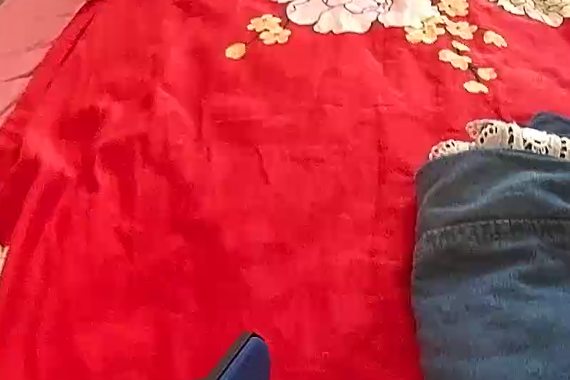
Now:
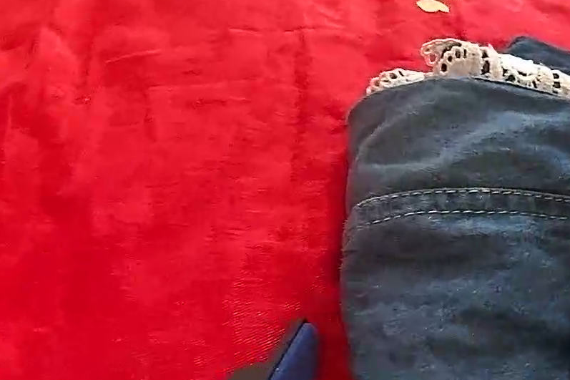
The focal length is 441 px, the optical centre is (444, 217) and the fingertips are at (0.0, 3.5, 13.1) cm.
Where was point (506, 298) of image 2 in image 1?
[524, 288]
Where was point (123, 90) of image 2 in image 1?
[236, 145]
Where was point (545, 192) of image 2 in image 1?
[546, 219]
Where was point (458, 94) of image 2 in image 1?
[489, 160]
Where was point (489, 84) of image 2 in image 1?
[511, 152]
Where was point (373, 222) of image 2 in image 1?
[435, 245]
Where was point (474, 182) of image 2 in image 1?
[499, 216]
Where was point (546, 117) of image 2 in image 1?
[548, 173]
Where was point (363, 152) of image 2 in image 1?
[427, 200]
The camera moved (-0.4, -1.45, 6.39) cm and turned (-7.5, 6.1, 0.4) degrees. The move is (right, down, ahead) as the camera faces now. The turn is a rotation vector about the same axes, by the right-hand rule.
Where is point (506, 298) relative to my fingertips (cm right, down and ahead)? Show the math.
Same point in image 1: (524, 288)
Lens distortion: small
With the camera's turn undone = (524, 288) rotated by (7.5, -6.1, -0.4) degrees = (476, 229)
Disparity in y = 229 - 298 = -69 px
Pixels from centre = 229 - 217 = 12 px
Depth = (focal length · move down - pixels from centre · move ahead) / disparity = (441 · (-1.45) - 12 · 6.39) / (-69) = (-639.45 - 76.68) / (-69) = -716.13 / (-69) = 10.4 cm
Right of the camera = (x - centre x) · depth / focal length = (506 - 444) · 10.4 / 441 = 1.5 cm
Down from the camera = (y - centre y) · depth / focal length = (298 - 217) · 10.4 / 441 = 1.9 cm
Offset = (right, down, depth) - fingertips = (1.5, 1.9, 10.4) - (0.0, 3.5, 13.1) = (1.5, -1.6, -2.7) cm
Between the fingers? no
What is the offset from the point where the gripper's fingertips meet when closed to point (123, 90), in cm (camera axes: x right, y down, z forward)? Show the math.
Same point in image 1: (236, 145)
Lens distortion: too large to triangulate
Estimated depth ≈ 14.9 cm
Right of the camera ≈ -14.0 cm
Down from the camera ≈ -5.6 cm
Offset = (right, down, depth) - fingertips = (-14.0, -5.6, 14.9) - (0.0, 3.5, 13.1) = (-14.0, -9.1, 1.8) cm
Between the fingers? no
